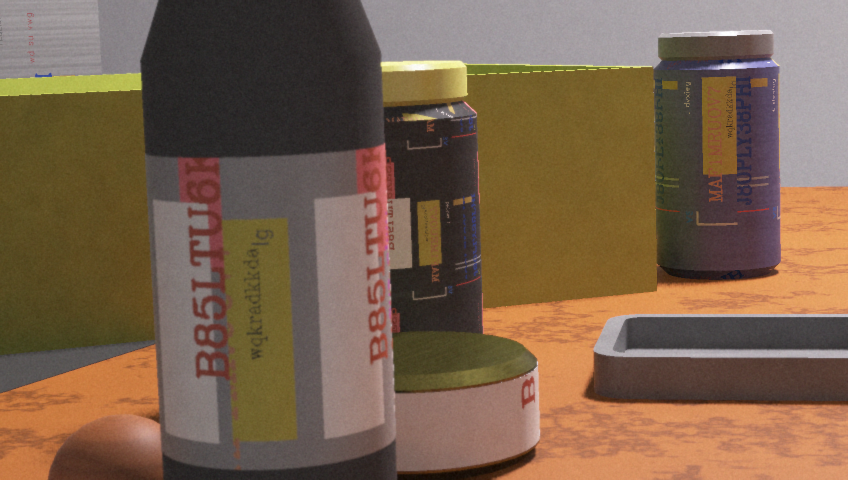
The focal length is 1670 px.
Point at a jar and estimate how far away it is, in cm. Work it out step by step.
Pixel: (717, 155)
Endpoints: (715, 32), (719, 279)
Size in pixels = sqrt((719 - 715)**2 + (279 - 32)**2) = 247 px
Real size ~ 13.6 cm
Distance = focal length * real size / size in pixels = 1670 * 13.6 / 247 = 92.0 cm
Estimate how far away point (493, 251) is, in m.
0.86
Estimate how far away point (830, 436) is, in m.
0.57
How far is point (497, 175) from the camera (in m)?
0.85
